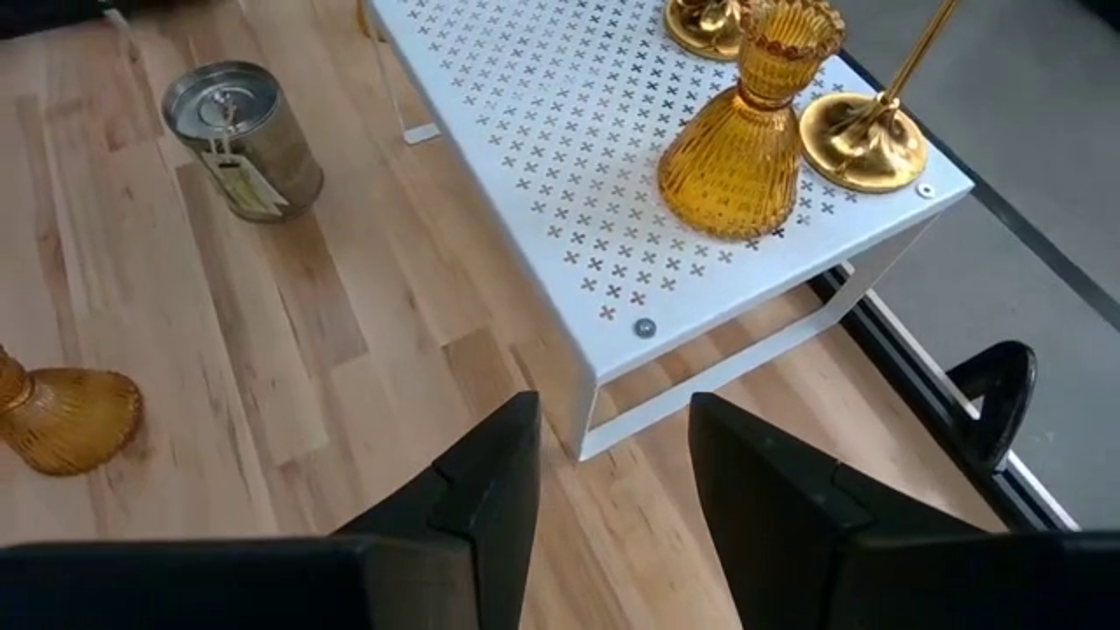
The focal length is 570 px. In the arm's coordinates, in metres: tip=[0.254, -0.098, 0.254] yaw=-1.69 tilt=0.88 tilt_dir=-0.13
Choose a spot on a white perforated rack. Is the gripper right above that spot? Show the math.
White perforated rack: at (595, 158)
Spot straight below the gripper: (587, 571)
Error right in the image ≈ 0.002 m
Error up in the image ≈ 0.176 m
Image right, in the arm's axes = (cos(yaw), sin(yaw)) = (cos(-1.69), sin(-1.69)) = (-0.119, -0.993)
Image up, in the arm's axes = (-sin(yaw), cos(yaw)) = (0.993, -0.119)
Move = error right · image right + error up · image up = 0.002 · (-0.119, -0.993) + 0.176 · (0.993, -0.119) = (0.175, -0.023) m
Goal = tip + move = (0.254, -0.098) + (0.175, -0.023) = (0.429, -0.121) m
Length of the move = √(0.175² + (-0.023)²) = 0.177 m
Lined up (within 0.02 m)? 0.177 ≥ 0.02, so no
